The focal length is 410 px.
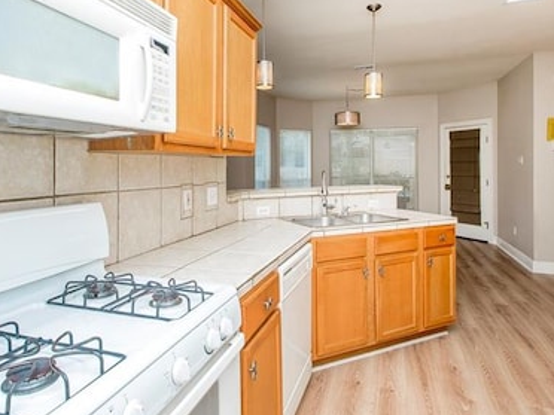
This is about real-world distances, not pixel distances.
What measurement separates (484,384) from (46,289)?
2.35 m

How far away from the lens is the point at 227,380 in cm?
119

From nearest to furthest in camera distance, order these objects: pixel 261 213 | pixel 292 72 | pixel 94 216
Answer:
pixel 94 216 < pixel 261 213 < pixel 292 72

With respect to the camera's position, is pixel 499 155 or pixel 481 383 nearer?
pixel 481 383

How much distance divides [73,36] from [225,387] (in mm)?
972

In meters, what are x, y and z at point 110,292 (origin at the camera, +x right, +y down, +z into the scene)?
(-0.47, 0.24, 1.17)

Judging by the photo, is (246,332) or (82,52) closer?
(82,52)

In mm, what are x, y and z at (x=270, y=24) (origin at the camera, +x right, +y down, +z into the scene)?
(-68, -1669, 3625)

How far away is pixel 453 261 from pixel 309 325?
1380mm

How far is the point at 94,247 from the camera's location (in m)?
1.29

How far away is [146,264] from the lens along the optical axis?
1.56m

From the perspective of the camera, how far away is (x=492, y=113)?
634 centimetres

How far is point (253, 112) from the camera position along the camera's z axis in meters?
2.25

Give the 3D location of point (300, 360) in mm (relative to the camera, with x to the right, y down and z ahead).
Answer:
(104, 746, 2145)

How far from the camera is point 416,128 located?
7.49m

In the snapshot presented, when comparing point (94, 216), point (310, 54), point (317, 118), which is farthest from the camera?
point (317, 118)

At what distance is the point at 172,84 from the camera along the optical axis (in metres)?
1.17

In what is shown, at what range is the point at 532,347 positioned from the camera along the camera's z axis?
2.98 m

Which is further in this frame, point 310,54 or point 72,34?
point 310,54

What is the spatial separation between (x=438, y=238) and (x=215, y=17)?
2.12 metres

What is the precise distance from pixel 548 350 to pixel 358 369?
1319mm

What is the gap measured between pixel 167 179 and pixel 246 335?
2.83 feet

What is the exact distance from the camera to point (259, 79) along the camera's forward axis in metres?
2.89
